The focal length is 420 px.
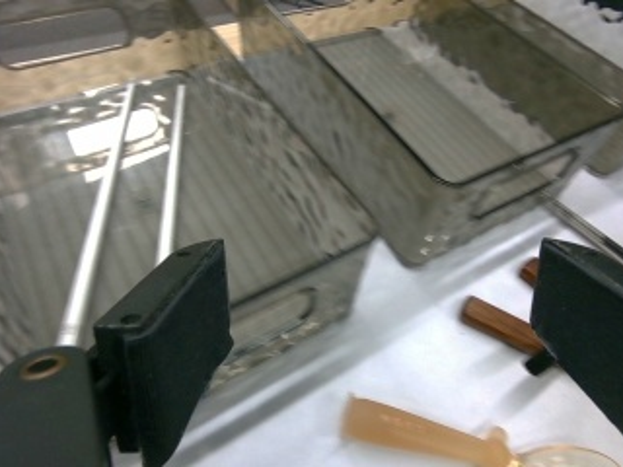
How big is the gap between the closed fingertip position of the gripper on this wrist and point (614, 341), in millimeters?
55

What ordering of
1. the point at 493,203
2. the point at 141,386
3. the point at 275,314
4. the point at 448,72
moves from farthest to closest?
the point at 448,72 → the point at 493,203 → the point at 275,314 → the point at 141,386

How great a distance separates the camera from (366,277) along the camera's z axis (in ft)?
0.82

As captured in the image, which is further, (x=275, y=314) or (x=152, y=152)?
(x=152, y=152)

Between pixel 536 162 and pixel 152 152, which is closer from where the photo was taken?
pixel 536 162

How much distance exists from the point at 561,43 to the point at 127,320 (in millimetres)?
353

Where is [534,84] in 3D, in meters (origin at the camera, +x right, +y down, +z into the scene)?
(0.161, -0.108, 0.291)

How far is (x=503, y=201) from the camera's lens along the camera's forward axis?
24.6 centimetres

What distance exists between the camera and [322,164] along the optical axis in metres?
0.20

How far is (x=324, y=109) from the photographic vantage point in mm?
276

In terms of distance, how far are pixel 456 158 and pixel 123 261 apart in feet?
0.79

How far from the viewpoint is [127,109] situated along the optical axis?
0.33 metres

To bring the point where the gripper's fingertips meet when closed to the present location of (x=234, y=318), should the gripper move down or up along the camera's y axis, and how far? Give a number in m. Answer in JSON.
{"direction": "down", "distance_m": 0.023}

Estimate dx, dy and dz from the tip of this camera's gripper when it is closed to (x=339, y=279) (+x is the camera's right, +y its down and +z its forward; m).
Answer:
(-0.007, 0.013, 0.074)

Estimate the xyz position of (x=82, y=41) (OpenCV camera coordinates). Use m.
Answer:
(-0.160, -0.135, 0.311)

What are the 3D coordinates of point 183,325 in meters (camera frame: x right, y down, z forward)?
(-0.022, 0.016, 0.077)

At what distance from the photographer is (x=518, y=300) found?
0.25 meters

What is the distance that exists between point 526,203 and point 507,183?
53mm

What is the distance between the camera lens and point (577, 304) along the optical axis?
3.15 inches

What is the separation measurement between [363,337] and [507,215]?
12.9cm

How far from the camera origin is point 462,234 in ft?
0.82

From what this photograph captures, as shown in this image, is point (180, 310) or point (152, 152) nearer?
point (180, 310)

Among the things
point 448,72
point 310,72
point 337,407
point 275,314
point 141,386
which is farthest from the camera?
point 448,72

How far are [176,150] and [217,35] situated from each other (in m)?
0.08

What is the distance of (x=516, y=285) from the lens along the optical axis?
0.828ft

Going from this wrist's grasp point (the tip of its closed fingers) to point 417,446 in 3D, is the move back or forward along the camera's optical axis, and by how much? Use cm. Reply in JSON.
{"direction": "forward", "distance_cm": 7.6}

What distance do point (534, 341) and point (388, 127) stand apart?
0.461 feet
